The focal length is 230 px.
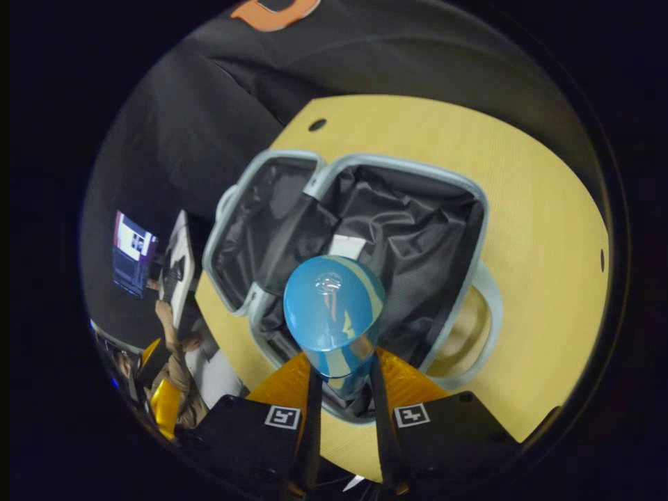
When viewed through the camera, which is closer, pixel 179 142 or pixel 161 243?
pixel 179 142

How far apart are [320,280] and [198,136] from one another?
2.597 feet

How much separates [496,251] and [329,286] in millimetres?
269

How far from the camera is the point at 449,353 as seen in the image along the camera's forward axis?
0.24 meters

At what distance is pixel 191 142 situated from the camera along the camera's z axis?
58.2cm

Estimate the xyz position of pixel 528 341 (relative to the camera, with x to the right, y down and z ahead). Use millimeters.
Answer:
(237, 117, 179)

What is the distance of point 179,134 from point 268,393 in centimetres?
84.7

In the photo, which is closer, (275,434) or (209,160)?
(275,434)

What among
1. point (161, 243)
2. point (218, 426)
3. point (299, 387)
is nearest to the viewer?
point (218, 426)

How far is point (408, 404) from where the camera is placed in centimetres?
6.9

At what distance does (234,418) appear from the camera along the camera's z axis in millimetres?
53

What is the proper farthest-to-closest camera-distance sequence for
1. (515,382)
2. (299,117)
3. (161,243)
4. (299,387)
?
(161,243) → (299,117) → (515,382) → (299,387)

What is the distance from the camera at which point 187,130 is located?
20.60 inches

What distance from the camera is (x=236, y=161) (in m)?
0.71

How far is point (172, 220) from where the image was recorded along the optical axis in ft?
3.05

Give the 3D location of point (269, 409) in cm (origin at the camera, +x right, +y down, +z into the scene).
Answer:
(-2.5, 6.6, 6.3)

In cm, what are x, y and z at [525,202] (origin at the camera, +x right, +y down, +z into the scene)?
(25.9, -8.5, 22.6)

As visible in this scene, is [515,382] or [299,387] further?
[515,382]

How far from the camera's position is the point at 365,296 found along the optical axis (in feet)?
0.24

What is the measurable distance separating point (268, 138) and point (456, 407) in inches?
30.24

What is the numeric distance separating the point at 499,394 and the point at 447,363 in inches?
3.83

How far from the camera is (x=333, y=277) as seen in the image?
75 mm

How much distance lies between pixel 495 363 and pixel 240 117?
2.699 feet
